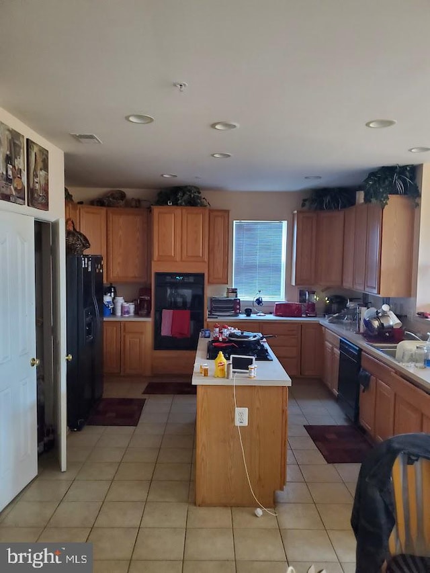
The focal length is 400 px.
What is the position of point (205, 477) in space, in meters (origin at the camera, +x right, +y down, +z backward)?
(-0.06, 1.28, -2.66)

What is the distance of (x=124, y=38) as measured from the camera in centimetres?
169

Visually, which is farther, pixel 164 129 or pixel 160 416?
pixel 160 416

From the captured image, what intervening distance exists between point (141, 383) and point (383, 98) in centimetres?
419

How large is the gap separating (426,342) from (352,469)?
3.94ft

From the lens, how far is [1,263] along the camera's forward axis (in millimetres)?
2486

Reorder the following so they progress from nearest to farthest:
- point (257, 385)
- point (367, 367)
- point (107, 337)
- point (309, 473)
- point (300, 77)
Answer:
point (300, 77), point (257, 385), point (309, 473), point (367, 367), point (107, 337)

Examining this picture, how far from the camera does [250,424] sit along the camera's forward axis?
2652 mm

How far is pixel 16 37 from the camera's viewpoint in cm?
170

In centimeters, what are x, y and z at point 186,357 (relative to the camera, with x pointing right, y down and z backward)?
(-38, 95, -534)

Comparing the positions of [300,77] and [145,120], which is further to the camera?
[145,120]

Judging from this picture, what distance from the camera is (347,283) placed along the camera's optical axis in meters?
5.13

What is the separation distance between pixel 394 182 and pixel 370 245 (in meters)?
0.71

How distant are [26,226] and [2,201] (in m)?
0.32

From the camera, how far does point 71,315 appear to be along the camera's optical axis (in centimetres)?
370

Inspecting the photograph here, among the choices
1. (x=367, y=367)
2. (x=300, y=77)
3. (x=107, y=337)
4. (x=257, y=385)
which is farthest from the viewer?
(x=107, y=337)

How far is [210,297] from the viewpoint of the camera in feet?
19.0

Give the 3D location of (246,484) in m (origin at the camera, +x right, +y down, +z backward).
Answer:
(0.21, 1.33, -2.67)

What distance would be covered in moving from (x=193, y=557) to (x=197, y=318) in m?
3.33

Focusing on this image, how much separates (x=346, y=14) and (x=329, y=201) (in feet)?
13.1

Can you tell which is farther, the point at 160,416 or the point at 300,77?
the point at 160,416

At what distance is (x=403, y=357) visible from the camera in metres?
3.23

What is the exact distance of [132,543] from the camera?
231 cm
